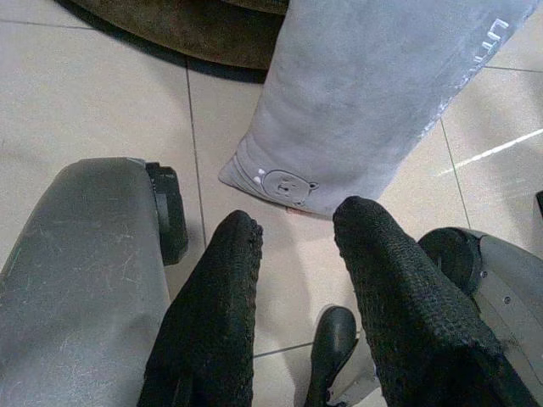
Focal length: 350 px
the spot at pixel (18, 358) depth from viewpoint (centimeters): 11.6
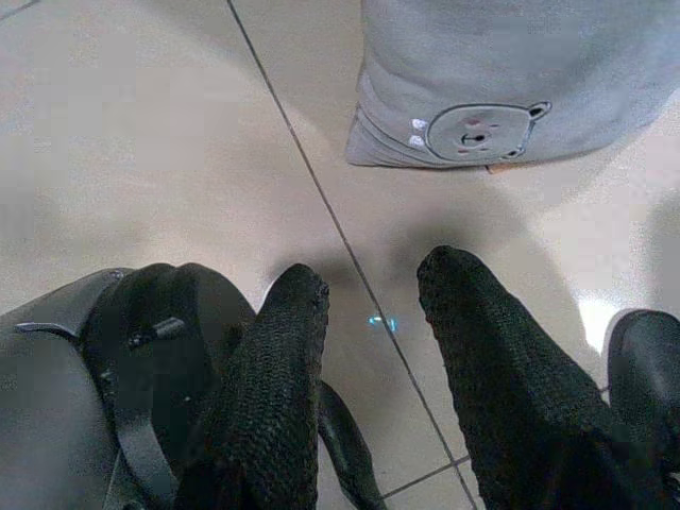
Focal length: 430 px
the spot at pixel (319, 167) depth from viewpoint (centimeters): 44.2
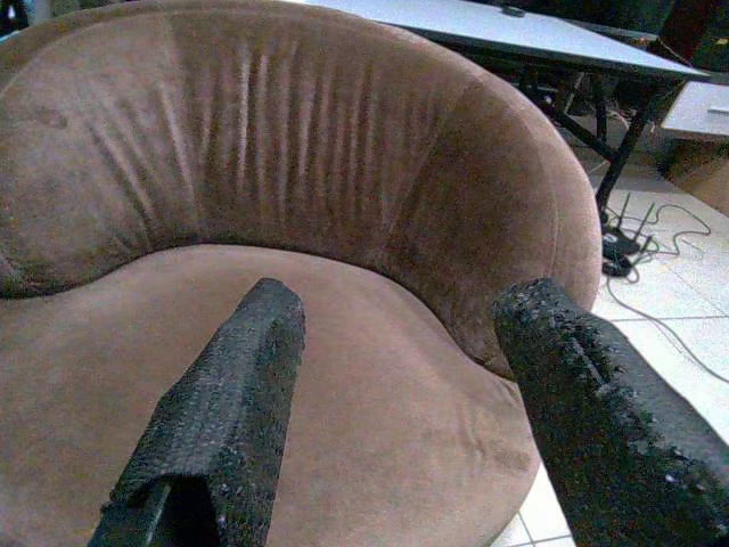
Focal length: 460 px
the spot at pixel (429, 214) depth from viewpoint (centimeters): 71.3
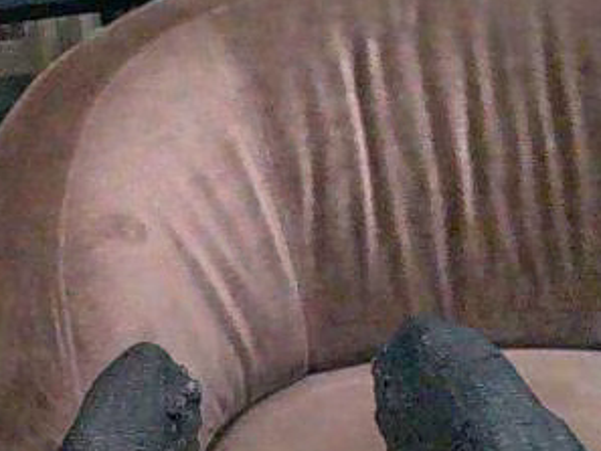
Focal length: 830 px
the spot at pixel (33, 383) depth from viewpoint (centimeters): 53.5
